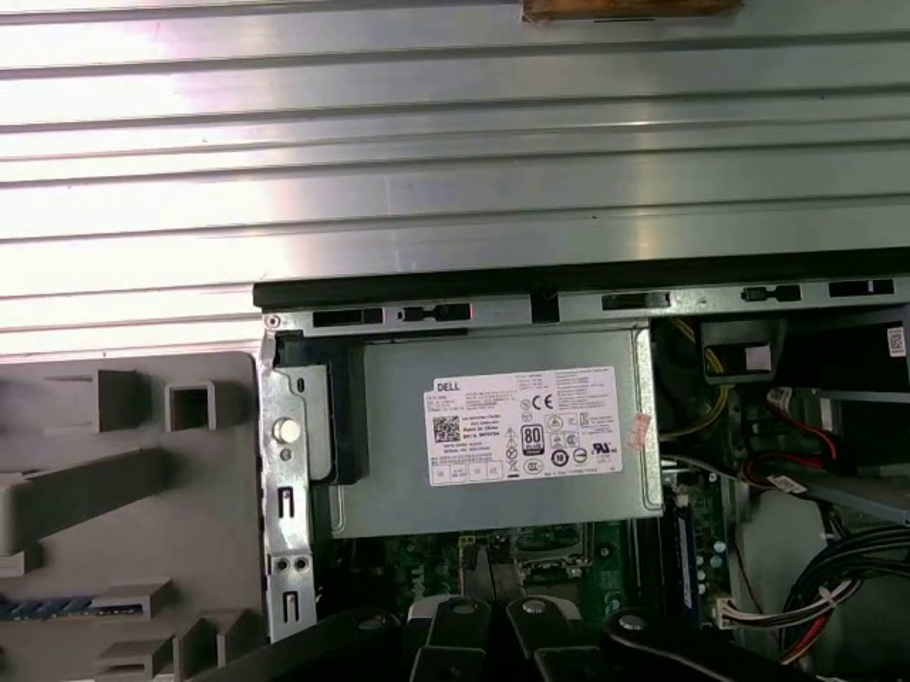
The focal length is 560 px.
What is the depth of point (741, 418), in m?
0.36
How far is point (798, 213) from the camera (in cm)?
39.6
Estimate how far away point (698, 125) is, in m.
0.40
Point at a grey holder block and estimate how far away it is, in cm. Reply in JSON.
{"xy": [115, 391], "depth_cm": 34.9}
